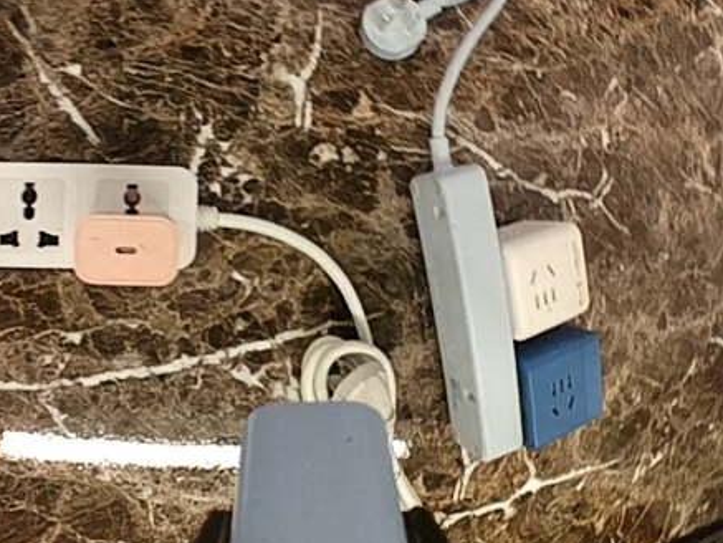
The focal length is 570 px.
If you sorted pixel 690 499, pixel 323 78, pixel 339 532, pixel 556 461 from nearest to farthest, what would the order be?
1. pixel 339 532
2. pixel 323 78
3. pixel 556 461
4. pixel 690 499

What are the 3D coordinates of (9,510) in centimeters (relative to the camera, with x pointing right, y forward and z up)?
(-19.7, 26.2, -14.1)

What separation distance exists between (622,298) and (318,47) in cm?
29.9

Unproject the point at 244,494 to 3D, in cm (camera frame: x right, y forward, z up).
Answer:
(-1.8, 8.2, -3.4)

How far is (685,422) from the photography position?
0.484 metres

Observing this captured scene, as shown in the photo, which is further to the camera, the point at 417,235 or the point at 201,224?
the point at 417,235

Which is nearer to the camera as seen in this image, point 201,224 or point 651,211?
point 201,224

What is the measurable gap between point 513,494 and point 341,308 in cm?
20.8

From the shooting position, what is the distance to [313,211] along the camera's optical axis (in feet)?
1.025

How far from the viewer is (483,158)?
1.157 ft

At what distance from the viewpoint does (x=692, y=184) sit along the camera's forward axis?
446 mm

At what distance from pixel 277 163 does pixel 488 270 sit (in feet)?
0.420

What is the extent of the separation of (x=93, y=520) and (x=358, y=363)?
180 mm

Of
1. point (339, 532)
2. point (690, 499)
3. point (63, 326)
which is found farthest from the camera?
point (690, 499)

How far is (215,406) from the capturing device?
30.4 cm

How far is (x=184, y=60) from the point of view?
27.4cm

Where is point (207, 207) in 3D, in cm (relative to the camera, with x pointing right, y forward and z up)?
(-7.7, 27.5, 3.1)

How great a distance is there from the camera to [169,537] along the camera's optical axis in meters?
0.301

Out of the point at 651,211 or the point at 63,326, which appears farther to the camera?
the point at 651,211

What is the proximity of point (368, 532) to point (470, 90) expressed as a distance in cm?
31.5

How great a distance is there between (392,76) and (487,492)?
292mm

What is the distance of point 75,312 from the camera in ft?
0.878

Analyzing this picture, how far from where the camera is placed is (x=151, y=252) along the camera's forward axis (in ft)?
0.694
